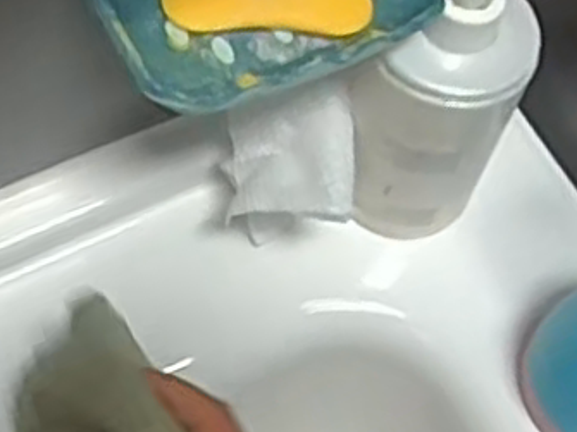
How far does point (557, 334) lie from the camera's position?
1.678 ft

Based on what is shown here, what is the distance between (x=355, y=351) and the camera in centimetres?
56.0

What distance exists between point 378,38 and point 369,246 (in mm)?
180

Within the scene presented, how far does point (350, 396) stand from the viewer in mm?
560

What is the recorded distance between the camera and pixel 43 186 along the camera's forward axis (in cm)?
54.9

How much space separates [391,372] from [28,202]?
0.20m

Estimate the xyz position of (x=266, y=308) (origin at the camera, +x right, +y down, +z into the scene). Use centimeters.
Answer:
(-1.2, 4.8, 56.6)

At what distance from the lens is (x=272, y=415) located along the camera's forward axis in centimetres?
56.7

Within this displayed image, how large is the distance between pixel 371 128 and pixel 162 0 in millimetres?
133

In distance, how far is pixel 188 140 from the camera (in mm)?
557

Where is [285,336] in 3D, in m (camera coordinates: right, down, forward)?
(-0.003, 0.062, 0.566)

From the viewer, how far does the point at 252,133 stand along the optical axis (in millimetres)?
518

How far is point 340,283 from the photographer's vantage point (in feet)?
1.87

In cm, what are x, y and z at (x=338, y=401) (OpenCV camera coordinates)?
(2.4, 9.4, 56.1)

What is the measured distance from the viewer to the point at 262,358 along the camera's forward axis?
56.8 centimetres
